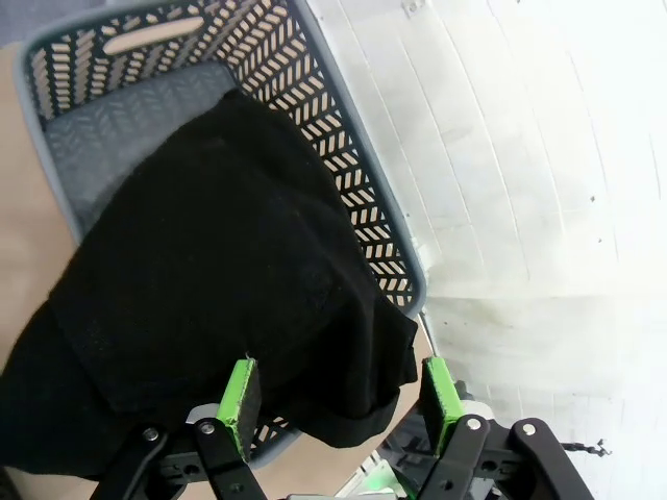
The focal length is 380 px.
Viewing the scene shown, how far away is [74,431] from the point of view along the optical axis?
93mm

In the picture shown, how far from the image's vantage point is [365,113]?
160.8 centimetres

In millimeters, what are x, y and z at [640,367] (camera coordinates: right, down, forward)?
(1272, 474, 1128)

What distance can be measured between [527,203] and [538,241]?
15.5cm

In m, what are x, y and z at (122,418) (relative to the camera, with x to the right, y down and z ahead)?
(-0.071, 0.056, 0.104)

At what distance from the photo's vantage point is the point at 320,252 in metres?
0.172

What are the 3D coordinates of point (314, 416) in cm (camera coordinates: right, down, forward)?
(-1.1, 9.7, 21.0)

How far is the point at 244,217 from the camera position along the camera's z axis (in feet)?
0.518

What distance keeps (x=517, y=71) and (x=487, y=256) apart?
76.8cm

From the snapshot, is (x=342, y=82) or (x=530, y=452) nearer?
(x=530, y=452)

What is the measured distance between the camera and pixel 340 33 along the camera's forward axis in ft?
4.837

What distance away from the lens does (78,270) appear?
0.394 feet

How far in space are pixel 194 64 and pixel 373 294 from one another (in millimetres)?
286

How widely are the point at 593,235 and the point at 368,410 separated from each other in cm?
129.5

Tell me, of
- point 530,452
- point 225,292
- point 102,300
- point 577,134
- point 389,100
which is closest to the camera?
point 530,452

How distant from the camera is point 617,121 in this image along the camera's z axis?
0.895 metres

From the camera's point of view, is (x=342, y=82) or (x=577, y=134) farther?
(x=577, y=134)

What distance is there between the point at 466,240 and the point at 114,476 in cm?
160.1

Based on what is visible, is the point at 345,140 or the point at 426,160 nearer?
the point at 345,140

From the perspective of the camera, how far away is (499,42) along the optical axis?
1.051m

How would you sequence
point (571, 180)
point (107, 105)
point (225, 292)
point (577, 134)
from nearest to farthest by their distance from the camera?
point (225, 292) → point (107, 105) → point (577, 134) → point (571, 180)

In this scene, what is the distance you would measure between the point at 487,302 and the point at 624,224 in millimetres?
738

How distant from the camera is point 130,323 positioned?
0.117 m
